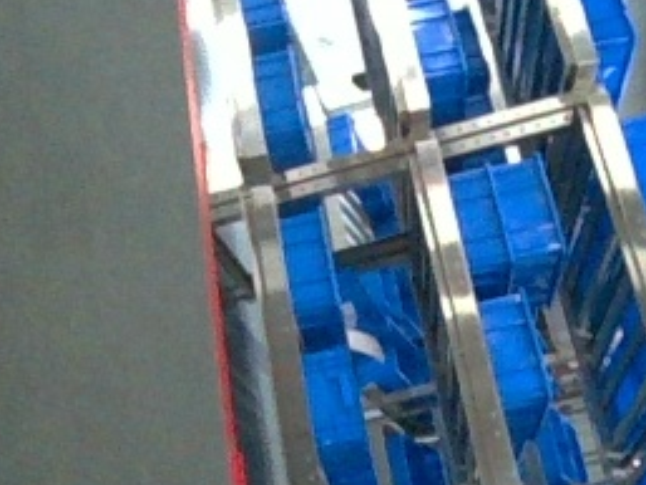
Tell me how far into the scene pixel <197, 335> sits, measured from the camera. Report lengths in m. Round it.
0.72 meters

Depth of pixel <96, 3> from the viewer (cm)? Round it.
69 centimeters

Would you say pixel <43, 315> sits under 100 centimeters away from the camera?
yes

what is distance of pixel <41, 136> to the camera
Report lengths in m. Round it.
0.53 meters

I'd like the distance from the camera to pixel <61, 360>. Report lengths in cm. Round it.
47 centimeters

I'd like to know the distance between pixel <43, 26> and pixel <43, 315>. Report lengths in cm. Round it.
19 centimeters

